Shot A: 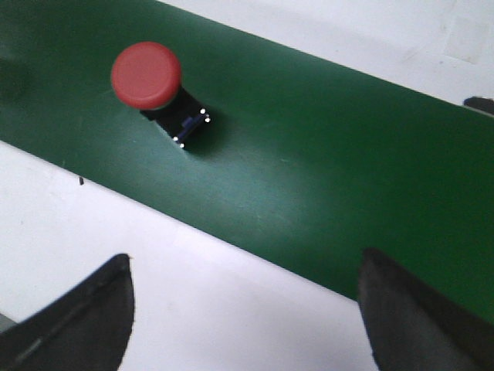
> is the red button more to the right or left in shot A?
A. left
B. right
A. left
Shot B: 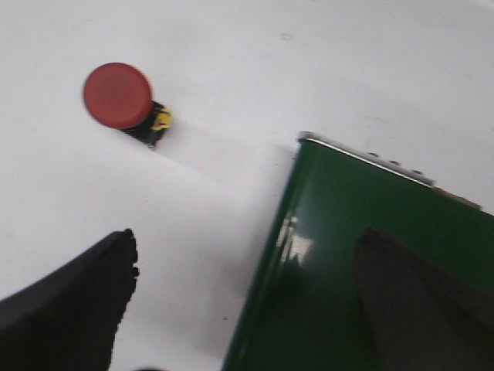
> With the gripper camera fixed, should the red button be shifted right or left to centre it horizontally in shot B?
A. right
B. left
A. right
